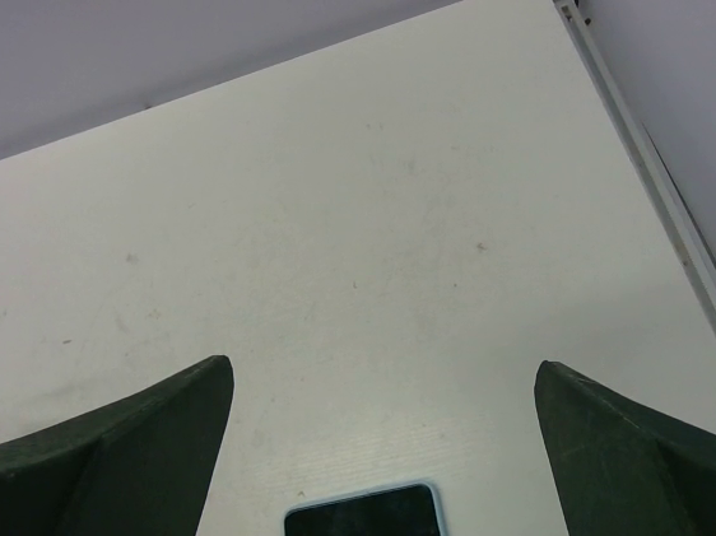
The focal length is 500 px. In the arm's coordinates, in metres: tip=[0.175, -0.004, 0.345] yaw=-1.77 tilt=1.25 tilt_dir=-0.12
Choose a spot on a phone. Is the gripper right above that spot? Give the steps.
Phone: pixel (372, 535)
Going straight down, the gripper lands at: (476, 458)
Gap right in the picture: about -0.098 m
Gap up in the picture: about -0.067 m
Picture right, in the arm's axes = (cos(yaw), sin(yaw)) = (cos(-1.77), sin(-1.77)) = (-0.198, -0.980)
Picture up, in the arm's axes = (-sin(yaw), cos(yaw)) = (0.980, -0.198)
Move = gap right * picture right + gap up * picture up = -0.098 * (-0.198, -0.980) + (-0.067) * (0.980, -0.198) = (-0.046, 0.109) m
Goal = tip + move = (0.175, -0.004) + (-0.046, 0.109) = (0.129, 0.105) m
Length of the move = sqrt((-0.046)^2 + 0.109^2) = 0.118 m
Lined up (within 0.02 m)? 0.118 >= 0.02, so no
